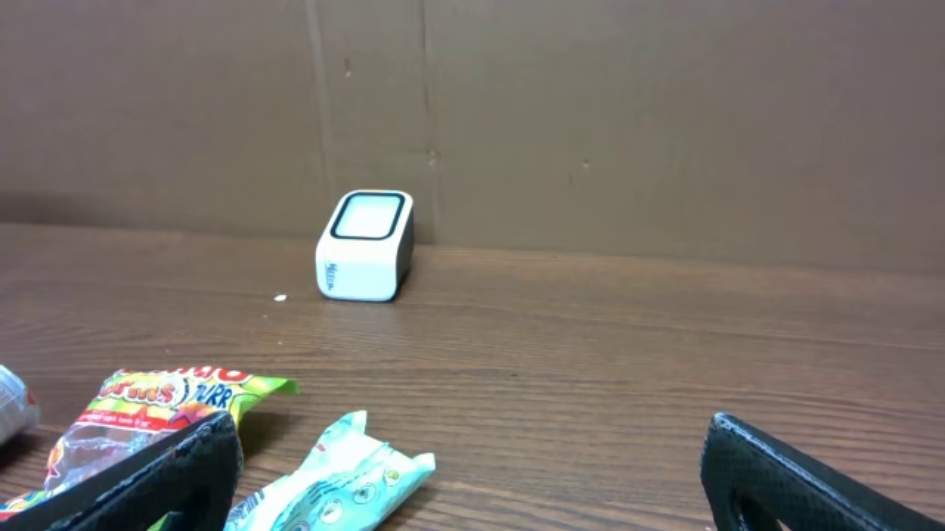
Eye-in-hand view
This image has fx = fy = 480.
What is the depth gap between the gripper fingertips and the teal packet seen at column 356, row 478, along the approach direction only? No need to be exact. 5 inches from the fingertips.
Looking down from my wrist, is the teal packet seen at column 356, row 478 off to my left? Yes.
